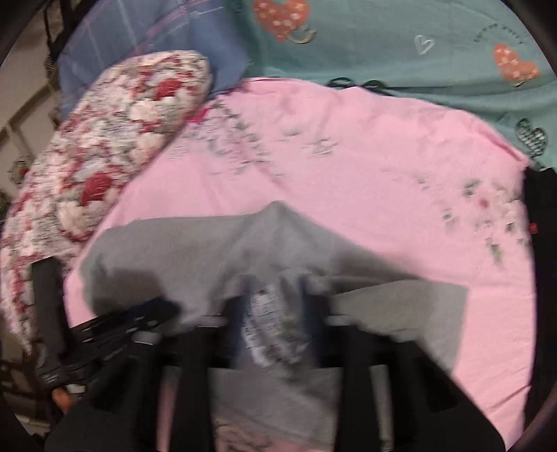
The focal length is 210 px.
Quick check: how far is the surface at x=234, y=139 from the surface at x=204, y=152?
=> 6.4 centimeters.
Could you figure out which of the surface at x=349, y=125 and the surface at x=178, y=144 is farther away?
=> The surface at x=178, y=144.
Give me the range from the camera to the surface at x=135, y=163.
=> 36.3 centimeters.
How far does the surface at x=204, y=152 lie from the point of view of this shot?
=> 38.4 centimeters.
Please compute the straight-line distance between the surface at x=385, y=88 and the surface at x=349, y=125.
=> 18.1 centimeters.
